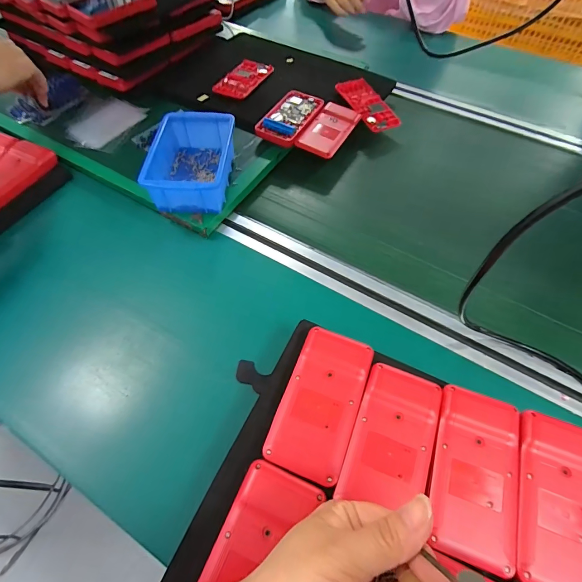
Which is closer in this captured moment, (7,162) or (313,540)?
(313,540)

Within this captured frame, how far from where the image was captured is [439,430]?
0.273 meters

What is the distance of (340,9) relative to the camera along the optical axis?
2.520ft

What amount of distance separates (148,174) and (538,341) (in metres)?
0.553

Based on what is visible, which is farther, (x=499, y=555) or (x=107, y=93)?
(x=107, y=93)

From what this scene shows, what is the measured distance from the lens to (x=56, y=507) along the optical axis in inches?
35.26

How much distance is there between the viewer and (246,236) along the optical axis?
45.4 cm

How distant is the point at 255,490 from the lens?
0.250 meters

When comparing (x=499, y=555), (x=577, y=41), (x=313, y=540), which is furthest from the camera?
(x=577, y=41)

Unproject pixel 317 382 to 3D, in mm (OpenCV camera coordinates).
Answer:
(23, 79, 290)

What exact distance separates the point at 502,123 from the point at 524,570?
1.991 feet

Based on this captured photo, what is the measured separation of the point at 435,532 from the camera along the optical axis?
23.9cm

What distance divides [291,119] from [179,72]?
11.36 inches

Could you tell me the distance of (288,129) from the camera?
508 mm

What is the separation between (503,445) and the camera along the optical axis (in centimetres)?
26.7

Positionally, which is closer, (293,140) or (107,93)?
(293,140)

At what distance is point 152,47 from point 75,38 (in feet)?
0.380

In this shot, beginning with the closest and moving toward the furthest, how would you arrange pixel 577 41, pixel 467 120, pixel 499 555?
pixel 499 555
pixel 467 120
pixel 577 41

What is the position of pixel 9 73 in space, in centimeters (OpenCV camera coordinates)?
(-37.5, -29.1, 45.1)

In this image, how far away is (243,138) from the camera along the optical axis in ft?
1.700

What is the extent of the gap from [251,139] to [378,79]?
28.7cm

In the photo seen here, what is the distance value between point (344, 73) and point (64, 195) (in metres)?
0.531

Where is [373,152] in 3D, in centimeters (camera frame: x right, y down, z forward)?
(13.5, -22.4, 54.6)
